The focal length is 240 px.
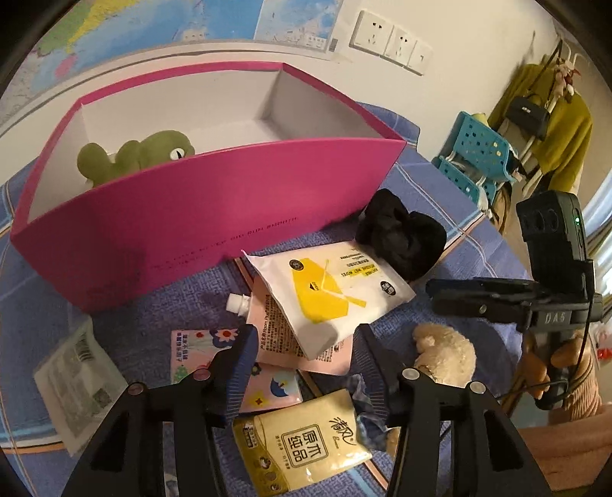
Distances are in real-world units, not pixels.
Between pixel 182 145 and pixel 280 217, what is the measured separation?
4.78 inches

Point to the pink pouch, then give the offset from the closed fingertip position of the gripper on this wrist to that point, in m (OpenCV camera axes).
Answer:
(294, 344), offset (-0.007, 0.011, 0.003)

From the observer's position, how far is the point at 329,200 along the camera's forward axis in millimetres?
189

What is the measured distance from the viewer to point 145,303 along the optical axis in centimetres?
14.5

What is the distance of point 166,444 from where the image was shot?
0.096 metres

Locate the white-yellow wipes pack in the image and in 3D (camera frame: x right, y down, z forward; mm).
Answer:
[329, 290], at (15, 16, 155)

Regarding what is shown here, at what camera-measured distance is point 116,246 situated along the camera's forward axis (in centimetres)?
9.8

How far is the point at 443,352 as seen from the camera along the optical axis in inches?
5.12

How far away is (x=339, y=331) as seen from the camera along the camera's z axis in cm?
13.8

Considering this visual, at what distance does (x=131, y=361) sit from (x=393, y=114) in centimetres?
62.1

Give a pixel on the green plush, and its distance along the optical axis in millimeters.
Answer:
[142,153], 149 millimeters

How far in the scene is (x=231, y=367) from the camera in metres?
0.080

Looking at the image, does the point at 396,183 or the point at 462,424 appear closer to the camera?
the point at 462,424

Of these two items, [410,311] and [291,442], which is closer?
[291,442]

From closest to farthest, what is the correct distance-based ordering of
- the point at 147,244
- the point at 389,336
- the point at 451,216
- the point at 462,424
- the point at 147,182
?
the point at 462,424
the point at 147,182
the point at 147,244
the point at 389,336
the point at 451,216

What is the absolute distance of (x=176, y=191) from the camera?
99mm

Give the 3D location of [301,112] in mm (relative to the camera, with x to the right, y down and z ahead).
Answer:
(-7, -202, 259)

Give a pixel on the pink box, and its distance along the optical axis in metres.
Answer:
[214,214], 0.129 metres

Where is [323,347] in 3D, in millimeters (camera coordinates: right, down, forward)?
(10, 47, 132)

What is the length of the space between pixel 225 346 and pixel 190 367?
0.079ft

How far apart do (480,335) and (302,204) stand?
233 millimetres
